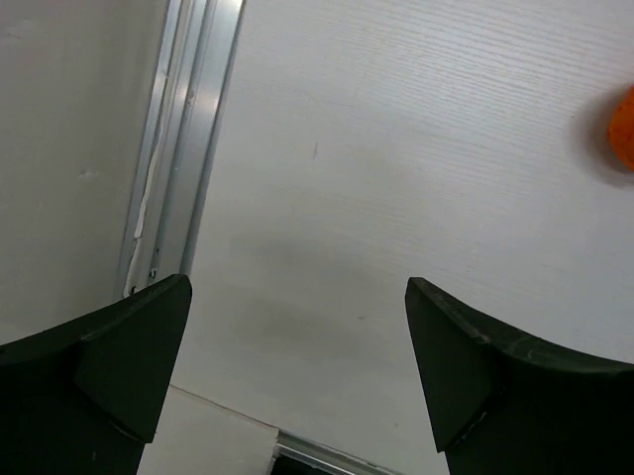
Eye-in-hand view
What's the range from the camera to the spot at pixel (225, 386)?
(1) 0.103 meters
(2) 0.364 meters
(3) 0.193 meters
(2)
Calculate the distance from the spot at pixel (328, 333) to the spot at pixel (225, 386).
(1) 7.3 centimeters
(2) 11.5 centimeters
(2)
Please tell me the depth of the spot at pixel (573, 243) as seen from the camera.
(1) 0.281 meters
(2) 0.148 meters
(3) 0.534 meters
(1)
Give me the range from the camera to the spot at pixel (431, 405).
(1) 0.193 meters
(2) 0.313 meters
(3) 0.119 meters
(3)
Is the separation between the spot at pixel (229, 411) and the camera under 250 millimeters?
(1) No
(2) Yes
(1)
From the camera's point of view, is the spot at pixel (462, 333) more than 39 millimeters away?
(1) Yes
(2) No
(1)
